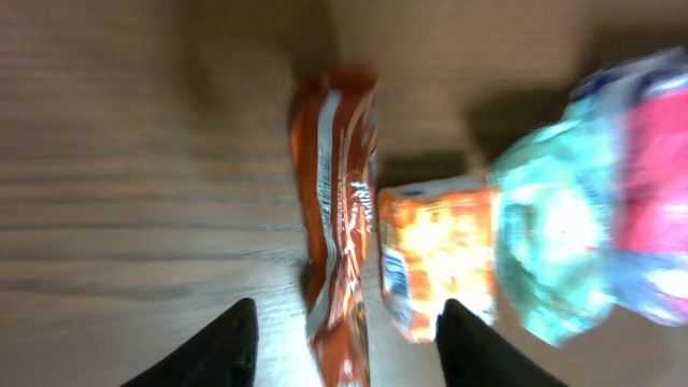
Say the depth of pixel 487,129.
A. 55.3 cm B. 32.5 cm C. 94.0 cm D. 19.1 cm
D

What's the camera depth reading for pixel 461,261?
A. 92.1 cm B. 16.4 cm C. 51.8 cm D. 29.1 cm
B

Estimate depth: pixel 92,320.
A. 16.3 cm B. 7.5 cm
A

please estimate depth for pixel 120,234
A. 32.5 cm B. 66.5 cm C. 7.7 cm D. 15.8 cm
D

Tell me if pixel 166,159 is nearer to the camera than 30 cm.
A. Yes B. No
A

Pixel 450,286: more than 30 cm from the lens or not?
A. No B. Yes
A

